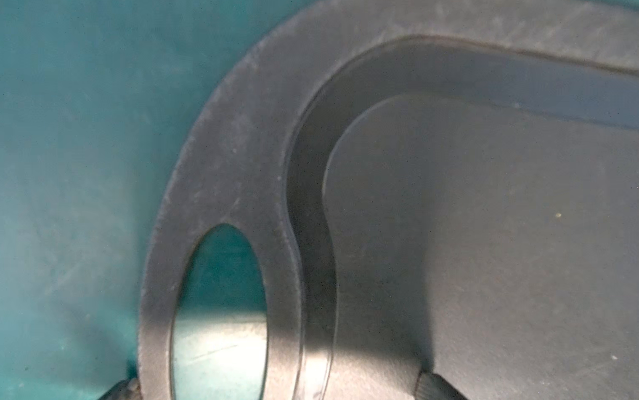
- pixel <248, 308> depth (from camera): 8 centimeters.
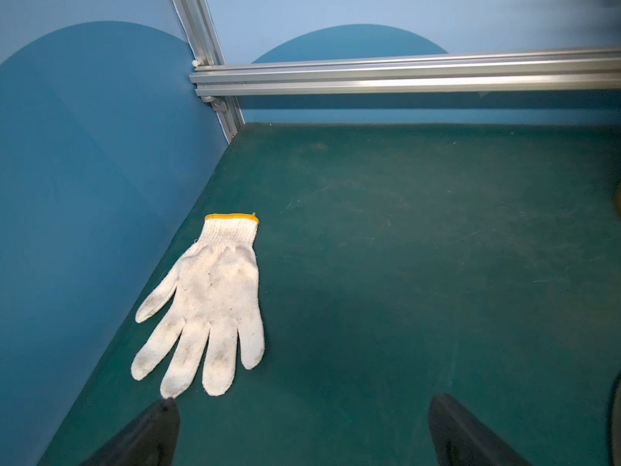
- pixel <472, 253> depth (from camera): 27 centimeters.
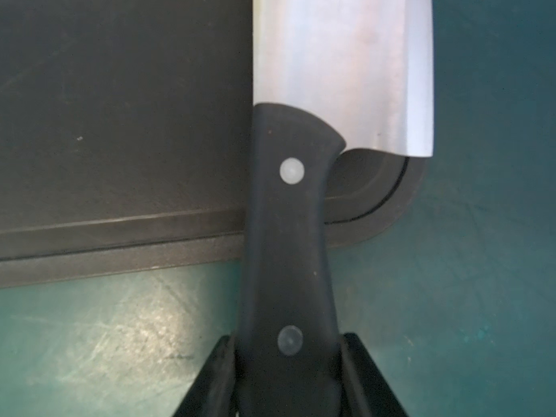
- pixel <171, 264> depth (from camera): 12 centimeters.
